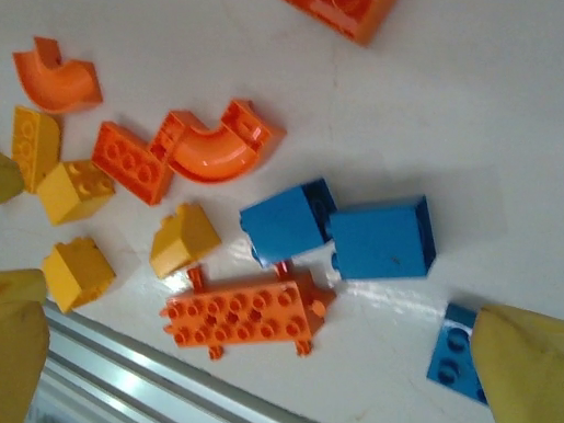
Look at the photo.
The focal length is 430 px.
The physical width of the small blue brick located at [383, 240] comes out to 4 cm.
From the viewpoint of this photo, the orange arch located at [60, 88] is 31 cm away.
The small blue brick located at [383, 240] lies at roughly 19 cm from the camera.
